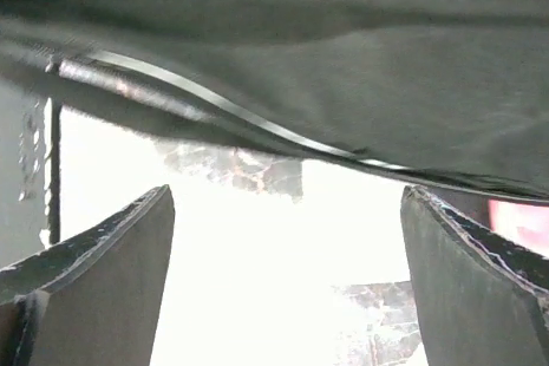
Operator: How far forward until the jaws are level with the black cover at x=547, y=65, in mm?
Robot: Approx. 79 mm
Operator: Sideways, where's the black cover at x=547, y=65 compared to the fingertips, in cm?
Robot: 11.0 cm right
